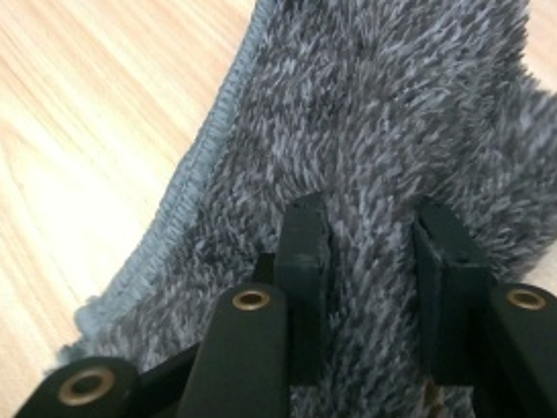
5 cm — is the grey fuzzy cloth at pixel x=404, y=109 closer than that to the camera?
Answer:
no
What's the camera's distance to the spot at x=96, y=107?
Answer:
The depth of the spot at x=96, y=107 is 15.3 cm.
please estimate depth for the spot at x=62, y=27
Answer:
The spot at x=62, y=27 has a depth from the camera of 16.5 cm.
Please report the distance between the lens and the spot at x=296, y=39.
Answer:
From where the picture was taken, the spot at x=296, y=39 is about 12.4 cm away.
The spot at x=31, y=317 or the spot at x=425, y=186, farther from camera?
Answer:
Of the spot at x=31, y=317 and the spot at x=425, y=186, the more distant from the viewpoint is the spot at x=31, y=317.
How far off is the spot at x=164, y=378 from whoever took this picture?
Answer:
The spot at x=164, y=378 lies at roughly 6.7 cm from the camera.
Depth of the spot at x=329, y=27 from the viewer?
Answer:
Relative to the camera, the spot at x=329, y=27 sits at a depth of 12.0 cm.
